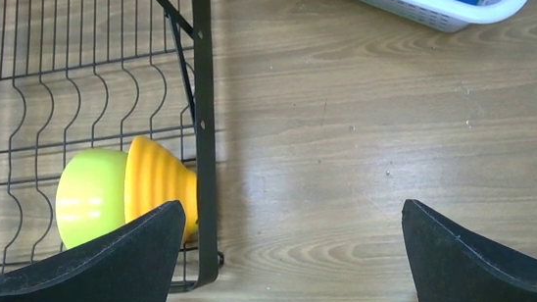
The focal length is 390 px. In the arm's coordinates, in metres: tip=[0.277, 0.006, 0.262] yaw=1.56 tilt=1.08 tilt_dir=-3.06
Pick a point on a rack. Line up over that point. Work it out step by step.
Rack: pixel (93, 38)
Spot straight below the gripper: (341, 226)
Gap right in the image ≈ -0.300 m
Gap up in the image ≈ 0.231 m
Image right, in the arm's axes = (cos(yaw), sin(yaw)) = (cos(1.56), sin(1.56)) = (0.011, 1.000)
Image up, in the arm's axes = (-sin(yaw), cos(yaw)) = (-1.000, 0.011)
Move = gap right × image right + gap up × image up = -0.300 × (0.011, 1.000) + 0.231 × (-1.000, 0.011) = (-0.234, -0.297) m
Target = tip + move = (0.277, 0.006) + (-0.234, -0.297) = (0.043, -0.291) m
Distance to move = √((-0.234)² + (-0.297)²) = 0.378 m
Lined up already (within 0.02 m)? 0.378 ≥ 0.02, so no
